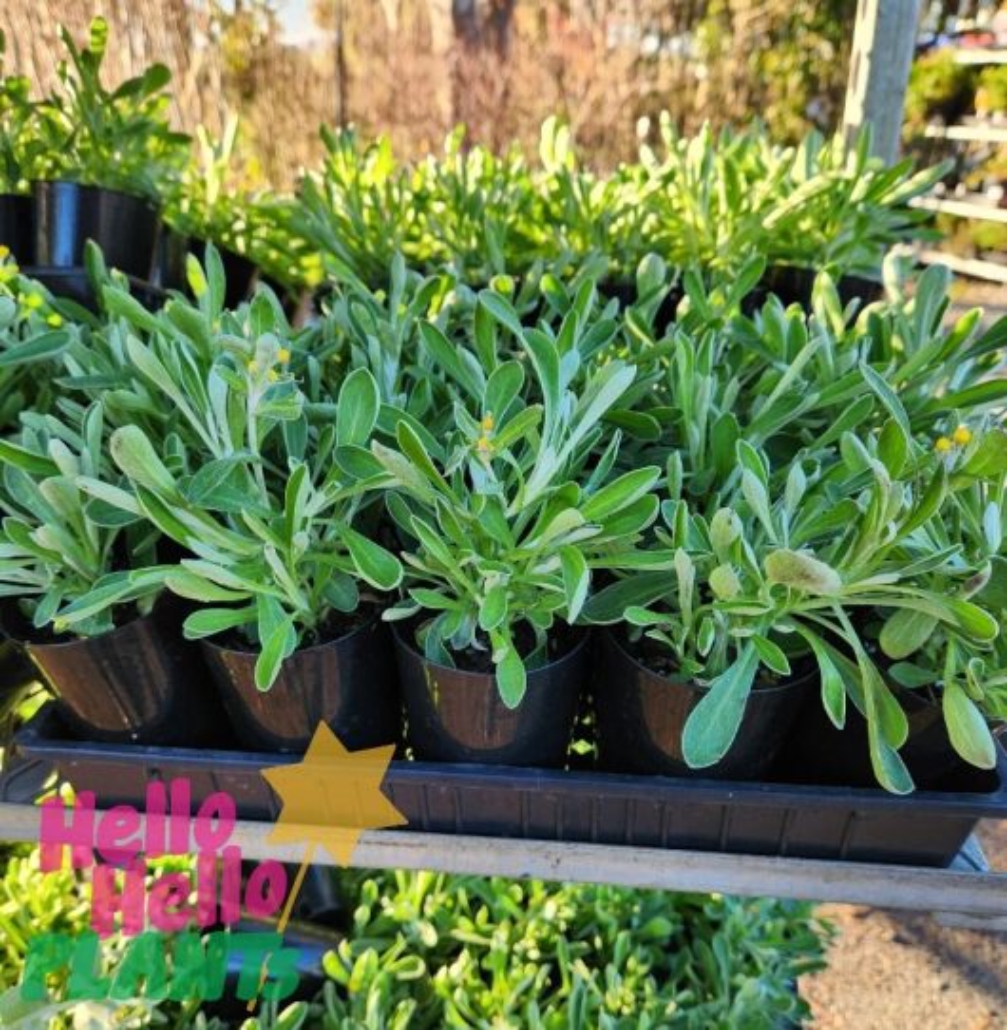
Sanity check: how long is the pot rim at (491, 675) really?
Around 7.2 centimeters long.

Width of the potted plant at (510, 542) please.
I'd say 9.1 centimeters.

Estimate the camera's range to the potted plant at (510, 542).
Approximately 48.1 centimeters.

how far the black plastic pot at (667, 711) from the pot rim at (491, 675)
~6.7 centimeters

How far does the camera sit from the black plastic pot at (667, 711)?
That's 50.1 centimeters.

